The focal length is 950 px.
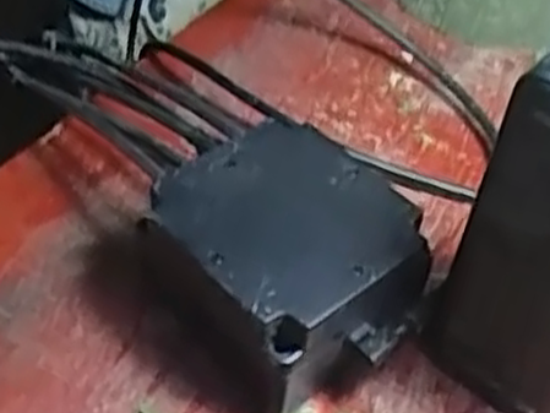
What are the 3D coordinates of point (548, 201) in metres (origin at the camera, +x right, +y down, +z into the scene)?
(0.078, -0.001, 0.272)

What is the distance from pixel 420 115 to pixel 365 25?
0.179ft

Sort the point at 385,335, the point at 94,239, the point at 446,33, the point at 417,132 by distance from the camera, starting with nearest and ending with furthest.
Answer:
the point at 385,335 < the point at 94,239 < the point at 417,132 < the point at 446,33

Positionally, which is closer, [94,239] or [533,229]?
[533,229]

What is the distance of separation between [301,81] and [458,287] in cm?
16.2

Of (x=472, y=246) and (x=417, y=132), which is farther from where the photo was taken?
(x=417, y=132)

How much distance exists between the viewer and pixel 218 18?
1.573 ft

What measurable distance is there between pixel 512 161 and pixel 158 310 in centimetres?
14.6

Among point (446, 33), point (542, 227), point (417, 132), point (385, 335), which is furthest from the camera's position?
point (446, 33)

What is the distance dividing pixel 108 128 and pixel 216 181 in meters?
0.060

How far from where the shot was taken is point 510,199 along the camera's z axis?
0.921 feet

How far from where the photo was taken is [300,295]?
0.294m

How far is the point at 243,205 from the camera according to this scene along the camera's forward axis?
0.323 metres

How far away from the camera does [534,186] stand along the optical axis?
0.271m

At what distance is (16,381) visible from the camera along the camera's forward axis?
32.4 centimetres

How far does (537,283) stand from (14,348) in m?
0.179

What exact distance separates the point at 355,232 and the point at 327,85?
0.144 metres

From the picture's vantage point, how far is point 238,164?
335 mm

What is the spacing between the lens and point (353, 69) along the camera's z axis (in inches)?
17.92

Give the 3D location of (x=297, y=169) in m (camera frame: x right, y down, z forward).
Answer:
(0.008, -0.013, 0.338)

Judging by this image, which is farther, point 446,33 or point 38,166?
point 446,33

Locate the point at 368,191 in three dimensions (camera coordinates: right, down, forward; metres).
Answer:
(0.032, -0.005, 0.332)

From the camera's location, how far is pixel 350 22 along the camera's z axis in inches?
18.07
